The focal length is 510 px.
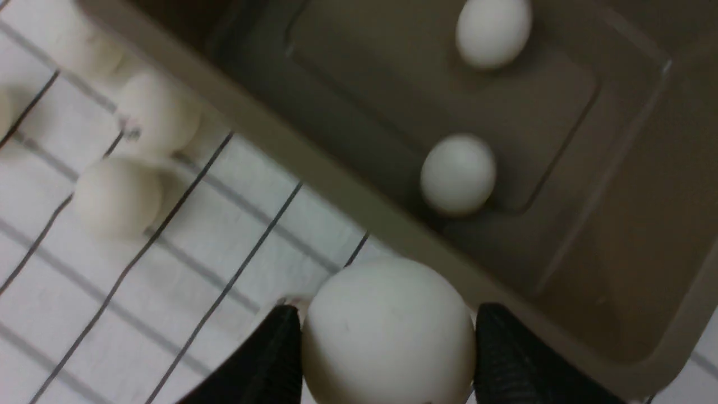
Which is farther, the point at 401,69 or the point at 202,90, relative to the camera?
the point at 401,69

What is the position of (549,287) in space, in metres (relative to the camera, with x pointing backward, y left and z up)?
(-0.290, -0.102, -0.043)

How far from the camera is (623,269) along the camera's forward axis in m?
0.25

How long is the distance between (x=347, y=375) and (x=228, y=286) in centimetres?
19.5

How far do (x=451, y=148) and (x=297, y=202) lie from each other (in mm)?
90

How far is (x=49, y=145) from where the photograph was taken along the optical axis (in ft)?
0.91

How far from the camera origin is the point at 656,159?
283 millimetres

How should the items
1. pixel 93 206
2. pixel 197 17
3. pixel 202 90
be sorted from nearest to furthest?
pixel 202 90, pixel 93 206, pixel 197 17

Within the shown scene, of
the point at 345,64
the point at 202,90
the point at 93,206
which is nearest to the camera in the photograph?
the point at 202,90

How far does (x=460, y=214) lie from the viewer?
0.916ft

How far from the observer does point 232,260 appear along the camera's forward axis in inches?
11.00

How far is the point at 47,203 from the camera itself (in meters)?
0.27

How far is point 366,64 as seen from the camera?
0.969ft

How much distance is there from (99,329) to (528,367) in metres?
0.25

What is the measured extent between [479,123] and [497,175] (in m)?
0.03

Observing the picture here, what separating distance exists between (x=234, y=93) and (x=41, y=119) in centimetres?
15.2

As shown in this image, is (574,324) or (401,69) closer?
(574,324)

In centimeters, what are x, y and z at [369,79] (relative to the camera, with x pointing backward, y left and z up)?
(-29.5, 0.0, 7.6)

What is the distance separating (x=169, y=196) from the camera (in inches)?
10.99

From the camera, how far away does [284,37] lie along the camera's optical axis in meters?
0.29

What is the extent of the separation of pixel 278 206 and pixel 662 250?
19.5 centimetres

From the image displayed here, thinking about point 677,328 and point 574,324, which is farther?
point 574,324

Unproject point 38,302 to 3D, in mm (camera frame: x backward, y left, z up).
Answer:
(-265, 172, -48)
